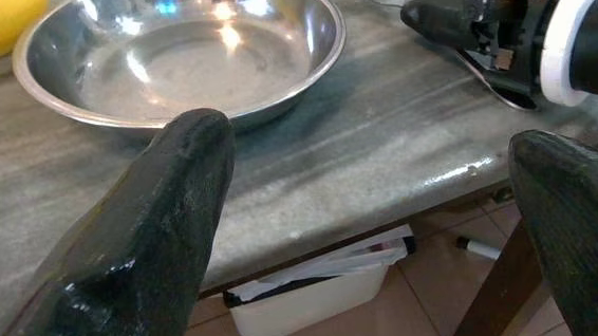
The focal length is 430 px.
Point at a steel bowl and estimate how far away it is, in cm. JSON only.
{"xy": [180, 42], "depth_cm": 26.7}
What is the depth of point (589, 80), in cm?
19.6
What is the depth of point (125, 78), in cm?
24.0
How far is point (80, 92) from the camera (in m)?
0.220
